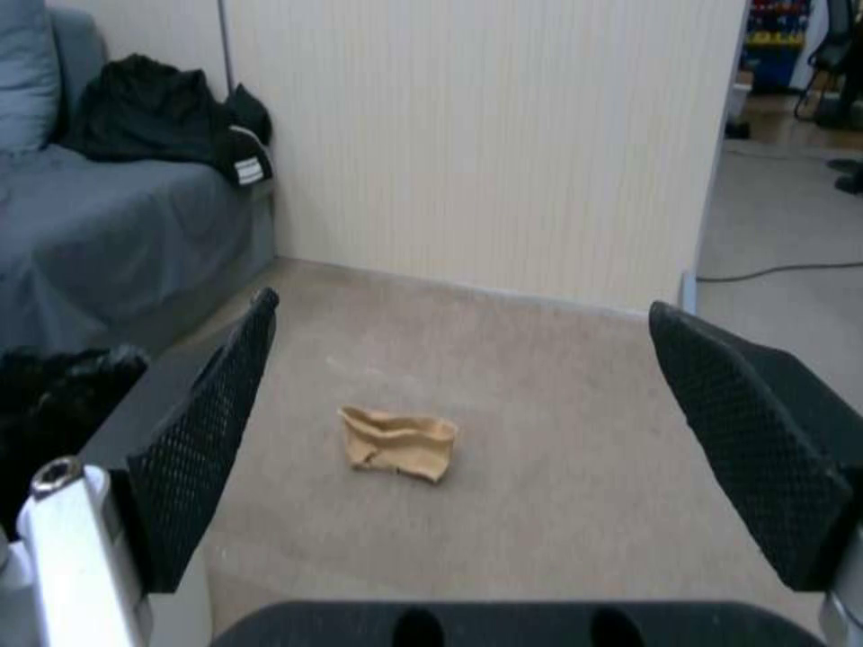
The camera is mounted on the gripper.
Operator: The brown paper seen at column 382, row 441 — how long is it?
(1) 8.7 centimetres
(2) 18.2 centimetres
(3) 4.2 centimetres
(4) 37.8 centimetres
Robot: (2) 18.2 centimetres
